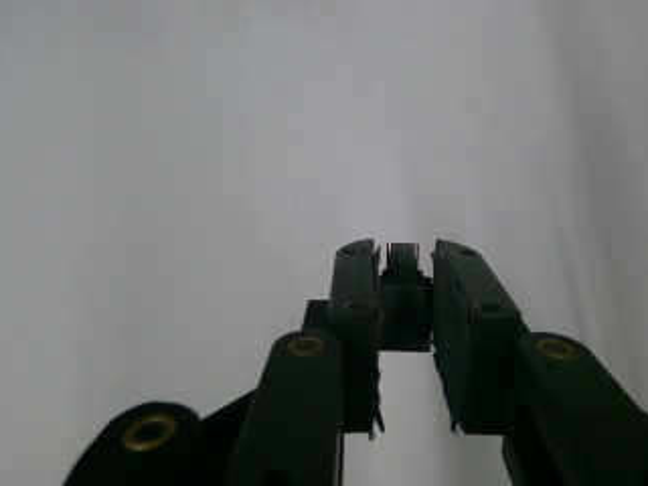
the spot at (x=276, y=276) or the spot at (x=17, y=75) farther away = spot at (x=17, y=75)
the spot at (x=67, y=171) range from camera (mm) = 199
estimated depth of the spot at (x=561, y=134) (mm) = 178
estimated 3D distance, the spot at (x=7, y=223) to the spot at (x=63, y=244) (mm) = 28
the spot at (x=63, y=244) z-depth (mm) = 193
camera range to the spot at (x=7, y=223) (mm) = 198
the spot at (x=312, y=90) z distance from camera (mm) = 194
